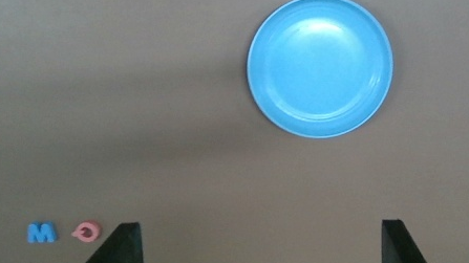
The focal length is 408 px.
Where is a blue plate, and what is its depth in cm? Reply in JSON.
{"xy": [320, 66], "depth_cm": 57.3}
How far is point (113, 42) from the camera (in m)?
0.569
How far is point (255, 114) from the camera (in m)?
0.589
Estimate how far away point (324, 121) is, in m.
0.581
